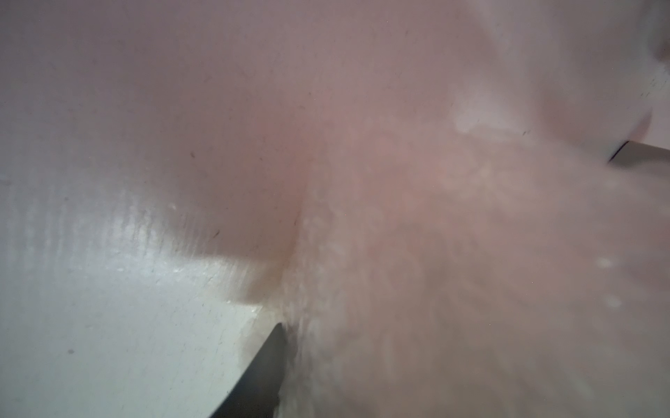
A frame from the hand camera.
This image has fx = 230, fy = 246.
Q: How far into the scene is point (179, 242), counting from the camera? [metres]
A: Roughly 0.090 metres.
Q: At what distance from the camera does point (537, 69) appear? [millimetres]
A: That's 143 millimetres.
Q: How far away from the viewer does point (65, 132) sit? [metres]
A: Point (65, 132) sits about 0.063 metres away.
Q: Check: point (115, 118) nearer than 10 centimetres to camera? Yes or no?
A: yes
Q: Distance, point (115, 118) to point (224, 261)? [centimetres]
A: My estimate is 6.0 centimetres.
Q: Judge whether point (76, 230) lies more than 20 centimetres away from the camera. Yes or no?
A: no
